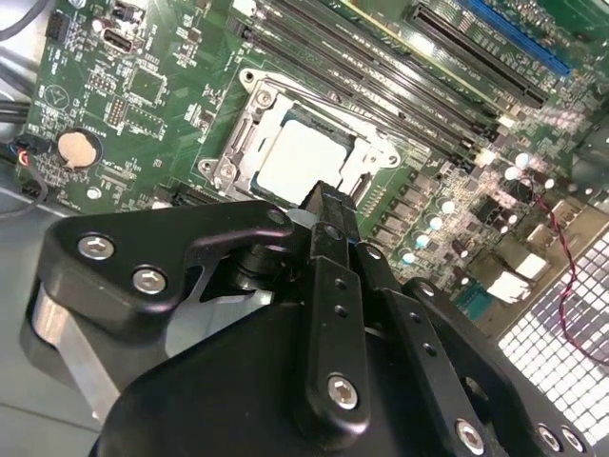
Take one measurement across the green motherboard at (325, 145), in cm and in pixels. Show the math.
Actual span: about 31.0 cm
Opposite edges: (53, 145), (577, 145)
Span in pixels = 577 - 53 = 524 px
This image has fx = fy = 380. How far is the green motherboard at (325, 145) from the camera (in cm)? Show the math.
Distance from the camera = focal length * actual span / span in pixels = 380 * 31.0 / 524 = 22.5 cm
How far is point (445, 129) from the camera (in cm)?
21.7
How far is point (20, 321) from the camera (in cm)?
15.8
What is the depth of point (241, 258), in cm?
11.0
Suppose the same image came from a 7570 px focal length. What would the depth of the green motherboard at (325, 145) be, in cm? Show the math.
Distance from the camera = focal length * actual span / span in pixels = 7570 * 31.0 / 524 = 447.8 cm
